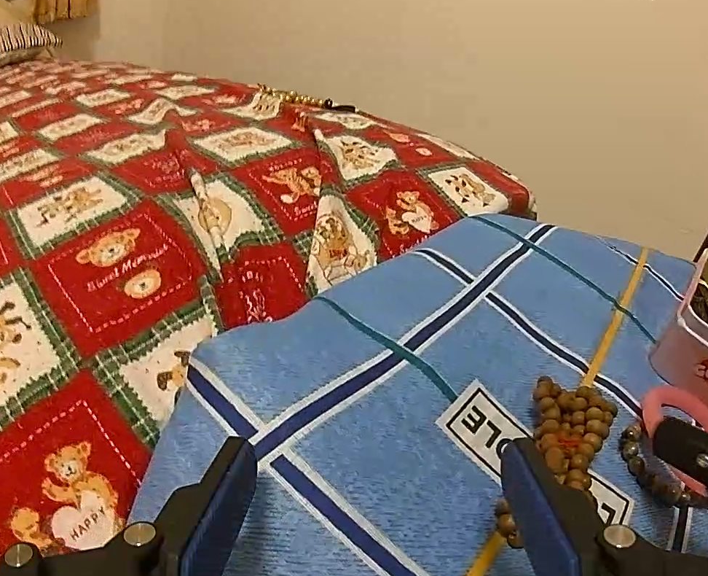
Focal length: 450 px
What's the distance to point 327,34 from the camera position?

57 in

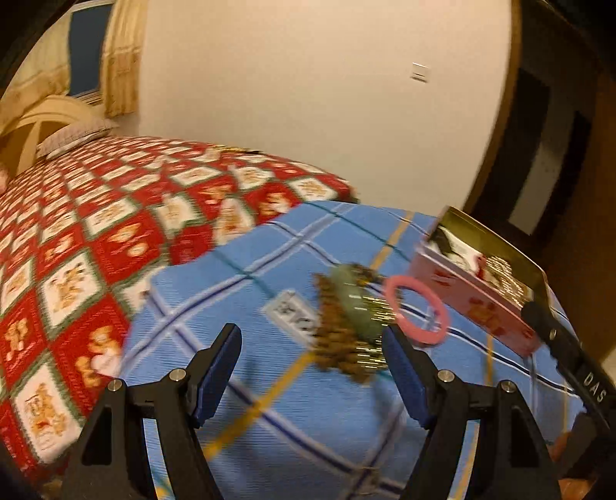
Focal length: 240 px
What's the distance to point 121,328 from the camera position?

6 in

